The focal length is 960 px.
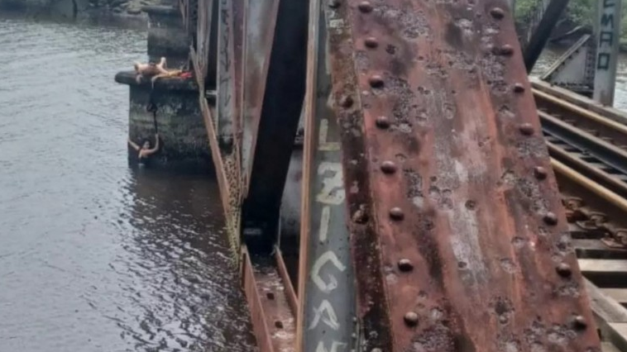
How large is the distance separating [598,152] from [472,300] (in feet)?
26.1

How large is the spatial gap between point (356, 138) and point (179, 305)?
7.09m

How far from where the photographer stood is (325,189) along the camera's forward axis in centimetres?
234

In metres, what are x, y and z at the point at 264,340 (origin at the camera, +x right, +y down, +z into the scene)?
(-0.24, 0.79, 4.59)

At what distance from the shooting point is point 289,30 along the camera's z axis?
11.4ft

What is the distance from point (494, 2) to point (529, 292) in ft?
2.24

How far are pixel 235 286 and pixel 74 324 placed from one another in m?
1.63

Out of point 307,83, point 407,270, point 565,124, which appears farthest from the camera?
point 565,124

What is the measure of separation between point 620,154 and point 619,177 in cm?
51

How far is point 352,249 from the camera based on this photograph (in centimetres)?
182

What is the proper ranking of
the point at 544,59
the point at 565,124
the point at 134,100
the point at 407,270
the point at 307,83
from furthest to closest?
the point at 544,59, the point at 134,100, the point at 565,124, the point at 307,83, the point at 407,270

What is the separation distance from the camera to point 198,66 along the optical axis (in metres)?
12.7

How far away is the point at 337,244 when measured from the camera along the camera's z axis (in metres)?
2.34

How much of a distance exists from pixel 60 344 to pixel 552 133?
5.86 metres

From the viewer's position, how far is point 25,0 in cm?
3816

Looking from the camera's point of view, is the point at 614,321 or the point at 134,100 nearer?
the point at 614,321

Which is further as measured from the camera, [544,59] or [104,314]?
[544,59]

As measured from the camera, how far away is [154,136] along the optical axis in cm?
1420

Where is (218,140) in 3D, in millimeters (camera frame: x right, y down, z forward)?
(-851, -323, 8586)

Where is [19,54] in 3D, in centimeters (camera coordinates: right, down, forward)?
(-721, -297, 2342)

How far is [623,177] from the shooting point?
8297 mm

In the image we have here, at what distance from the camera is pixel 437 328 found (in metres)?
1.74
